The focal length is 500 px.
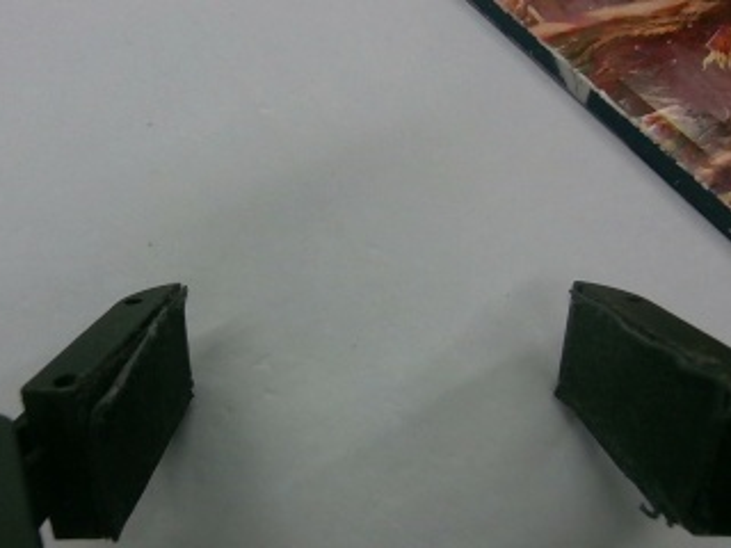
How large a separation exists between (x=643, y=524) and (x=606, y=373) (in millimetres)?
37

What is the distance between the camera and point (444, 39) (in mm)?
155

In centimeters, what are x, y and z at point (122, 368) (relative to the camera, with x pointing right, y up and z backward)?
(-3.3, -1.3, -6.5)

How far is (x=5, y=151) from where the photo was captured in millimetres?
127

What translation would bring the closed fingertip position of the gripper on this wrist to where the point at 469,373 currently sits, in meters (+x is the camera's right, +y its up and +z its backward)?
(0.019, -0.013, 0.008)

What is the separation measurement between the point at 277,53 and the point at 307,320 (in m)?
0.088

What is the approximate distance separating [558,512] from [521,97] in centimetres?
10.8

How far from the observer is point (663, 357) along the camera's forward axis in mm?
68

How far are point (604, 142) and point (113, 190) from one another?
131 mm

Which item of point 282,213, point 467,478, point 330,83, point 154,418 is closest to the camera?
point 154,418

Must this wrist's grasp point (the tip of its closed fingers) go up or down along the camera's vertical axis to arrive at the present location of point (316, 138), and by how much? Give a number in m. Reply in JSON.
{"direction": "up", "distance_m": 0.044}

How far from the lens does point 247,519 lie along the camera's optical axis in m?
0.091

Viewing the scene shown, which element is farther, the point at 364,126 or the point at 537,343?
the point at 364,126

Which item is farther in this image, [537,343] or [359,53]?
[359,53]

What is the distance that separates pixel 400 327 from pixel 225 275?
1.66 inches

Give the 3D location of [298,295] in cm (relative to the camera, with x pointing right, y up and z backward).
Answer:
(-1.5, -0.5, -11.2)

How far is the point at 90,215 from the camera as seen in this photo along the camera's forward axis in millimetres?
119

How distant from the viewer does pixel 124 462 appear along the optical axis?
0.064 m

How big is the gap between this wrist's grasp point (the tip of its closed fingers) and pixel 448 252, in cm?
2.1

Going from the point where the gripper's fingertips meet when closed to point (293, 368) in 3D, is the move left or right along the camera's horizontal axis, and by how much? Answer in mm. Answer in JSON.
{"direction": "left", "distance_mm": 19}

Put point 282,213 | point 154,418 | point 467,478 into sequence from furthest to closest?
point 282,213 → point 467,478 → point 154,418

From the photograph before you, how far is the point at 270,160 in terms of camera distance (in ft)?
0.426

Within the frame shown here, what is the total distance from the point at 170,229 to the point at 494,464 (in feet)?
0.294

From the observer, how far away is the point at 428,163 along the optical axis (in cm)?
13.2

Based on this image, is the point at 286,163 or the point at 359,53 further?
the point at 359,53

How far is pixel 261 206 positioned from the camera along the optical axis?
0.403 ft

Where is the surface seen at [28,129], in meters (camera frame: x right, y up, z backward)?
(-0.093, 0.040, -0.131)
